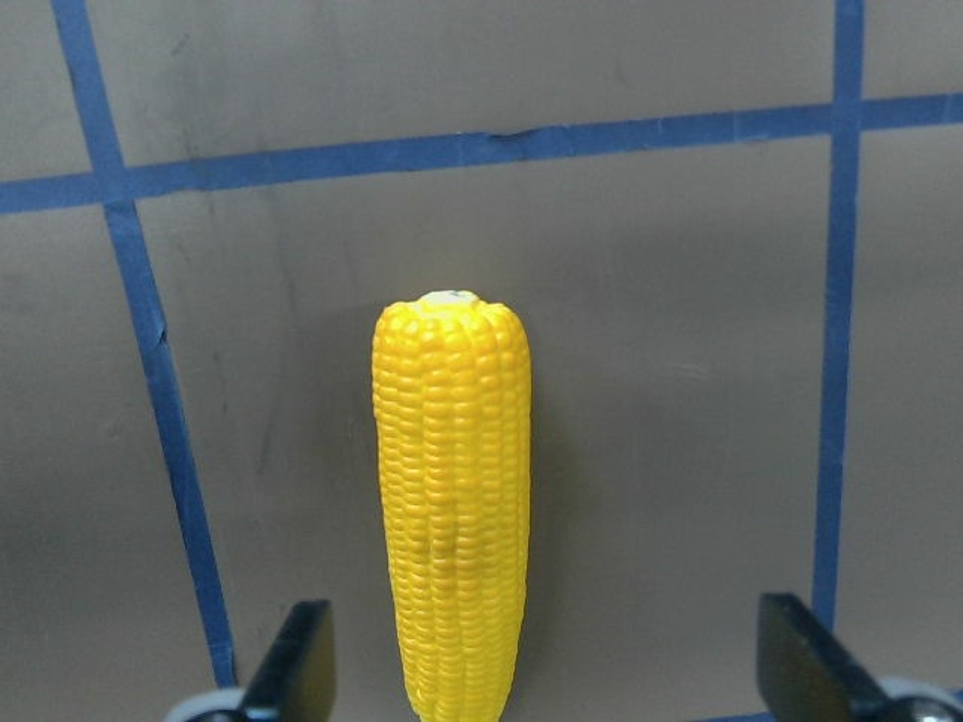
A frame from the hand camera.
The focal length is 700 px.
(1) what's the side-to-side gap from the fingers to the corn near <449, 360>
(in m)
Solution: left 0.02
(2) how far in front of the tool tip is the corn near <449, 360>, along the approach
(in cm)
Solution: 4
